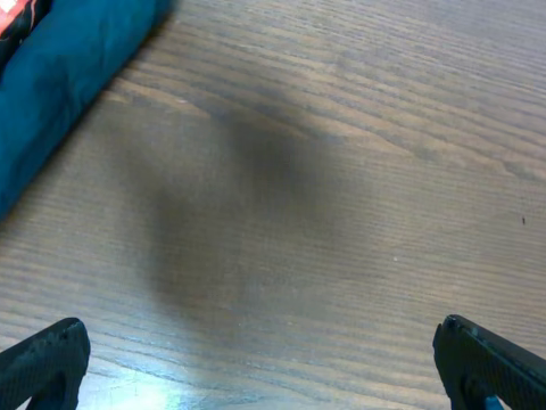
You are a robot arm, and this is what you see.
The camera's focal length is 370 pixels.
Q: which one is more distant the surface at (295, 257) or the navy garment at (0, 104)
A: Looks like the surface at (295, 257).
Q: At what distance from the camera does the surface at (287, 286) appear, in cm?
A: It's 24.9 cm away.
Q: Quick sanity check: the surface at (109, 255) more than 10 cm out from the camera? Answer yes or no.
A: Yes
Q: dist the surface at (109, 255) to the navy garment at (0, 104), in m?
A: Roughly 0.104 m in a straight line.
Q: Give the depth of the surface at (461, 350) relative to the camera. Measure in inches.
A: About 3.4 in from the camera.
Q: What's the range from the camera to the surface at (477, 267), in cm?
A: Around 27.8 cm.
